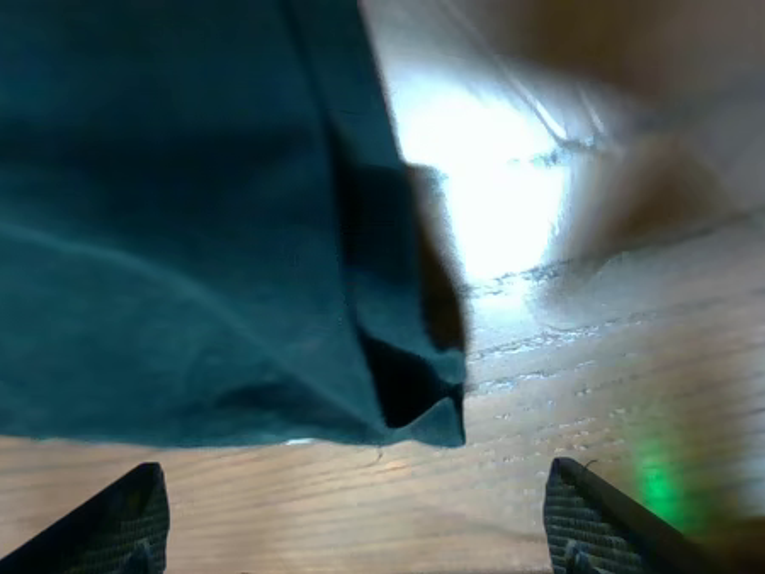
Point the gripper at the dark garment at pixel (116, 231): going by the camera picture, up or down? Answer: up
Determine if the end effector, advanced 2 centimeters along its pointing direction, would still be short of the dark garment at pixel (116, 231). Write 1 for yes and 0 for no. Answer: 1
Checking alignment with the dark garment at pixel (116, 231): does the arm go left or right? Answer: left
